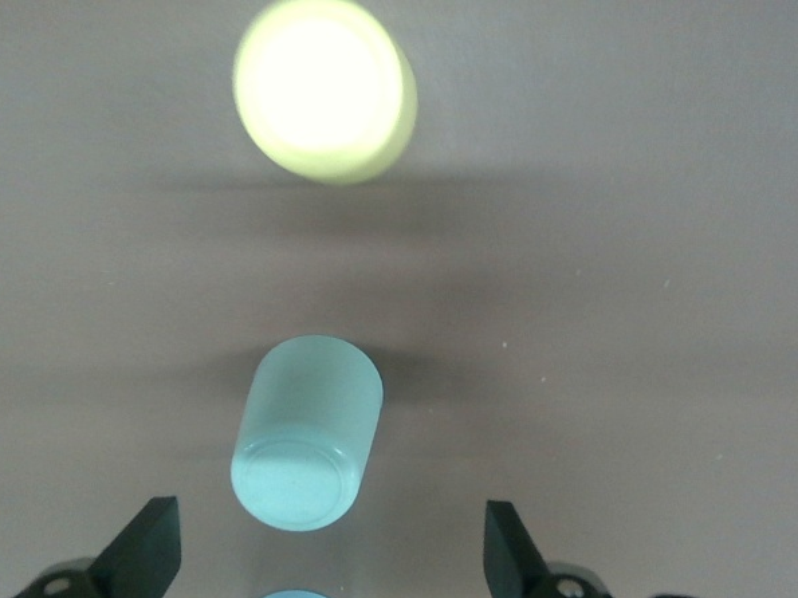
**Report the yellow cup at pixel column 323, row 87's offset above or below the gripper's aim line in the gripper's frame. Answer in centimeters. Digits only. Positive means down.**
-13

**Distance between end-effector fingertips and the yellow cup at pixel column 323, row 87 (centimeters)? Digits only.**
14

